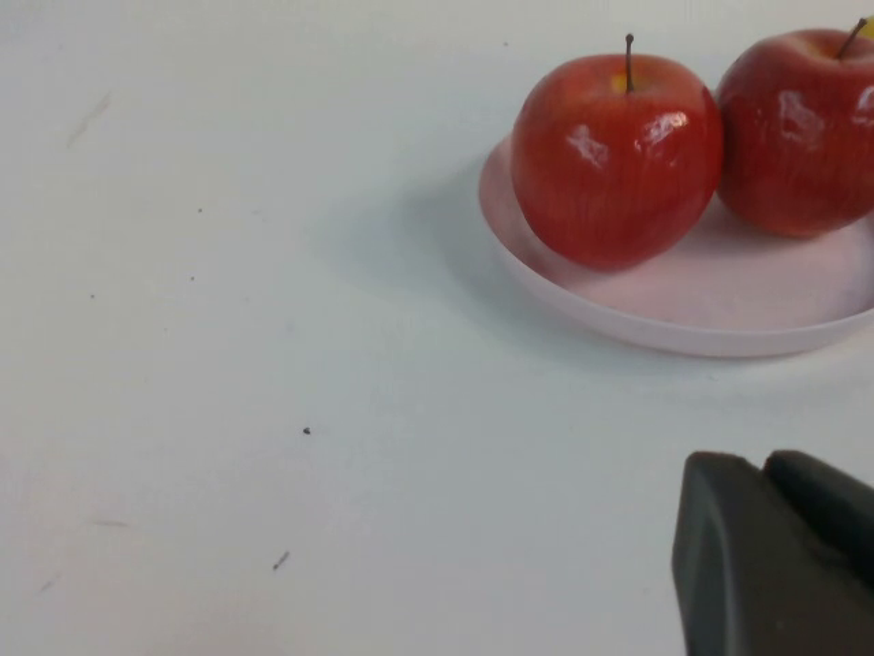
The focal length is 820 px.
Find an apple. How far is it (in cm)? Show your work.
Position in the image: (617, 135)
Edge pixels: (519, 204), (715, 106)
Span in the image = √((715 − 519)² + (204 − 106)²) = 219 px
Actual span ≈ 8.0 cm
Depth = focal length × actual span / span in the image = 820 × 8.0 / 219 = 30.0 cm
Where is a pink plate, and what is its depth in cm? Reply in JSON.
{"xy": [735, 293], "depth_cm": 32.7}
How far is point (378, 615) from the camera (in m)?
0.235
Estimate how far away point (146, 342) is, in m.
0.328
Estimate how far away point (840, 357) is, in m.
0.300
